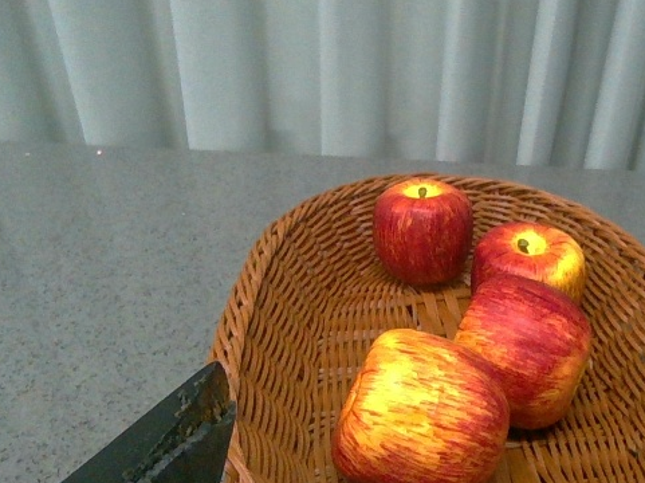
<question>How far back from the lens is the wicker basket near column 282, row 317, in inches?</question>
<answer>11.8 in</answer>
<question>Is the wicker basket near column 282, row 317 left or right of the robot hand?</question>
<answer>left</answer>
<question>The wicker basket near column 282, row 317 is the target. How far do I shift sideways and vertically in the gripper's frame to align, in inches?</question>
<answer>left 2.8 in, down 4.3 in</answer>
